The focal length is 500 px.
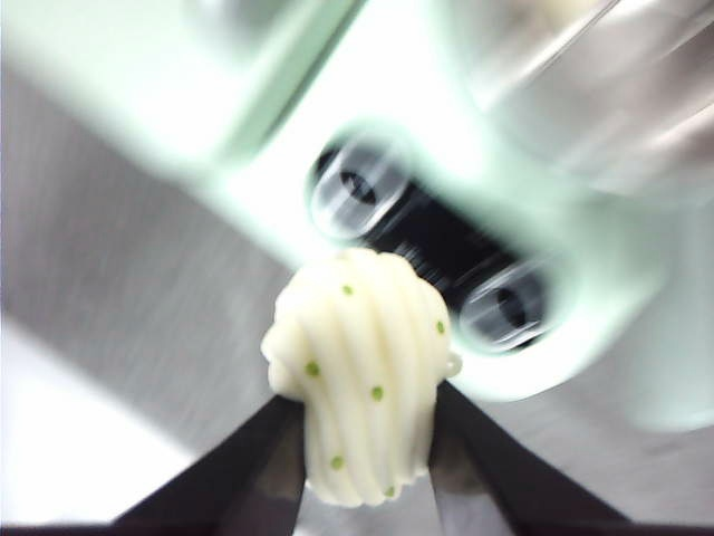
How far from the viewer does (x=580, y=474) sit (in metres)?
0.298

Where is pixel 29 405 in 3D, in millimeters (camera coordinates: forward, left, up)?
(308, 205, -85)

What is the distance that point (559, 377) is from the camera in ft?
0.791

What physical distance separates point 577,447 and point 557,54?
21.7 cm

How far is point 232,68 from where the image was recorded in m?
0.193

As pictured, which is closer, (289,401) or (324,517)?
(289,401)

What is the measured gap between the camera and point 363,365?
0.355ft

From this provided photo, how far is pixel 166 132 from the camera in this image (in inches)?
7.89

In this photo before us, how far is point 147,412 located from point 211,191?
15.4 centimetres

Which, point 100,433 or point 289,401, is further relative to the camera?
point 100,433

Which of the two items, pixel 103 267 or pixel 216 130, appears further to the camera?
pixel 103 267

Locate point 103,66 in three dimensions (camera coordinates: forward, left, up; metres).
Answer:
(0.196, 0.102, 0.078)

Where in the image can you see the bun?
[359,374]

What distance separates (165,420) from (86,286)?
3.65 inches

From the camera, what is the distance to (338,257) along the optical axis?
0.128 metres

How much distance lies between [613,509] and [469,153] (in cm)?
18.0

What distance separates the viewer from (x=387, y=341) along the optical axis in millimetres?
111

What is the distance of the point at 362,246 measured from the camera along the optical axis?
0.226 metres
